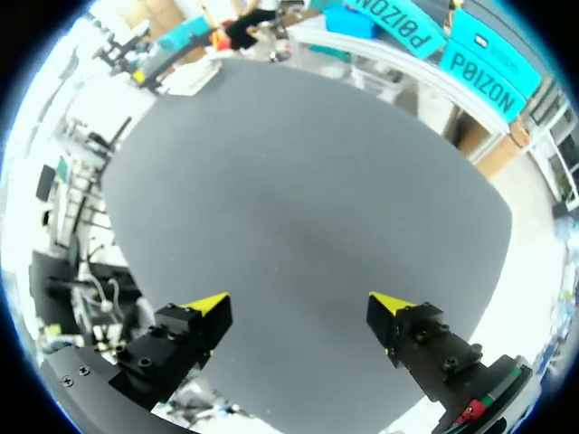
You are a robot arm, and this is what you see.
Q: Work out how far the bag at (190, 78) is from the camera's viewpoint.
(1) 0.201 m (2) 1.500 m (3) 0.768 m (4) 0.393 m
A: 4
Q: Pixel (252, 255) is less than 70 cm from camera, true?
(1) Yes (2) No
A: 1
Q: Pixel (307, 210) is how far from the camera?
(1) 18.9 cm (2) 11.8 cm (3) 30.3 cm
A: 3
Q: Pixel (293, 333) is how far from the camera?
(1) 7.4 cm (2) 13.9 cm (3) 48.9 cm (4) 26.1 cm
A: 4
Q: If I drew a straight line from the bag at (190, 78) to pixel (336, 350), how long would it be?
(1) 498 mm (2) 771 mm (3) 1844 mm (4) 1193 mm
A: 2
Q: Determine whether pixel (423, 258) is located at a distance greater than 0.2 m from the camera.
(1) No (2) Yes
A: 2
